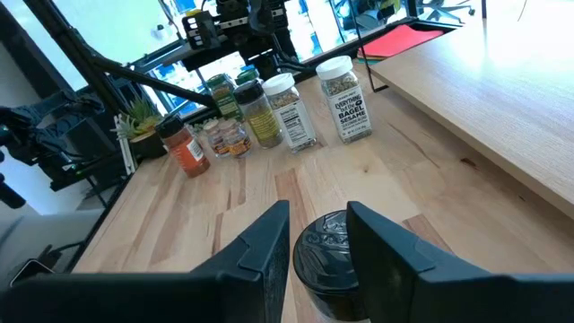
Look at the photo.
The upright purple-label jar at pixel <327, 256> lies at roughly 122 millimetres from the camera.
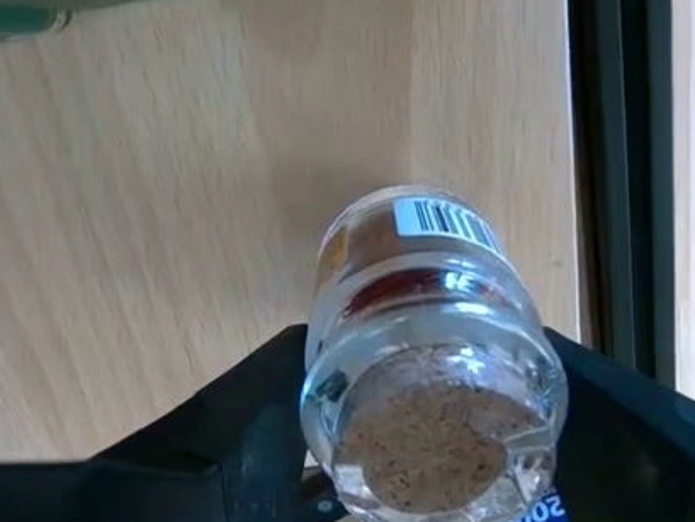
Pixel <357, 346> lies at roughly 76 millimetres from the camera.
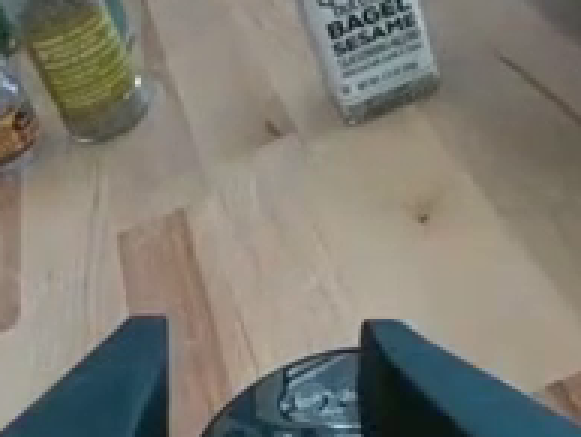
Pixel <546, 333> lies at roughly 288 millimetres from the camera.
